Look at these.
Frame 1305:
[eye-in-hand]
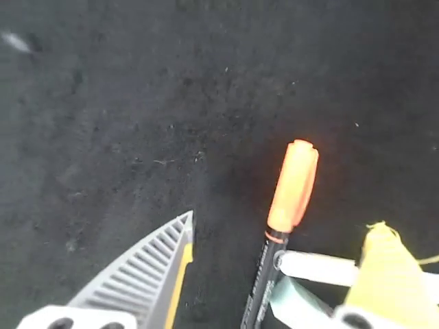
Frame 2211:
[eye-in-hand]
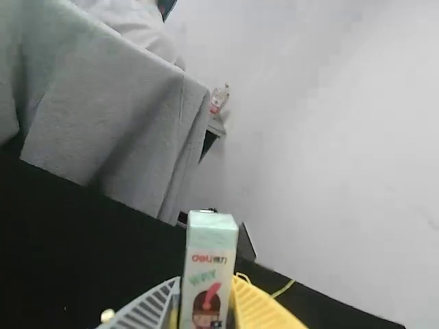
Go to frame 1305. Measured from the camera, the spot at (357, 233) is 163 millimeters away.
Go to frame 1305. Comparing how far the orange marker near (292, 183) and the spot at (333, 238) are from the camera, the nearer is the orange marker near (292, 183).
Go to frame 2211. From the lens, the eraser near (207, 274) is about 135 millimeters away.
